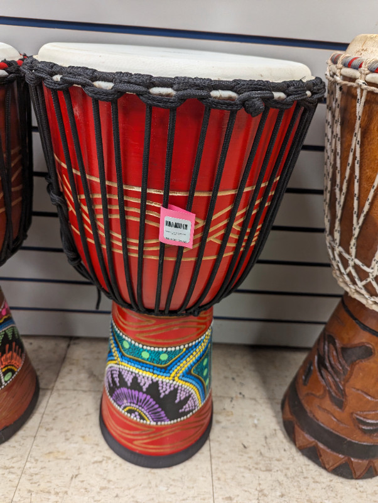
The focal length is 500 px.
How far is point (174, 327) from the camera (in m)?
0.810
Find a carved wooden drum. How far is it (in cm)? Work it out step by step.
Position in the image: (165, 210)
Edges: (156, 464), (171, 49)
Span in pixels = √((171 - 156)² + (464 - 49)²) = 415 px
Physical span ≈ 53.3 cm
Depth = focal length × physical span / span in pixels = 500 × 53.3 / 415 = 64.2 cm
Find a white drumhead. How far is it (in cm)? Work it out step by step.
Position in the image: (171, 61)
Edges: (39, 52), (310, 73)
Span in pixels = √((310 - 39)² + (73 - 52)²) = 272 px
Physical span ≈ 31.8 cm
Depth = focal length × physical span / span in pixels = 500 × 31.8 / 272 = 58.5 cm
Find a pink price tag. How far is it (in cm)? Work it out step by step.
Position in the image: (176, 226)
Edges: (168, 204), (186, 247)
Span in pixels = √((186 - 168)² + (247 - 204)²) = 47 px
Physical span ≈ 5.8 cm
Depth = focal length × physical span / span in pixels = 500 × 5.8 / 47 = 61.7 cm
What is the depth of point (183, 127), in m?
0.570
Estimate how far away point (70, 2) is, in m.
0.857
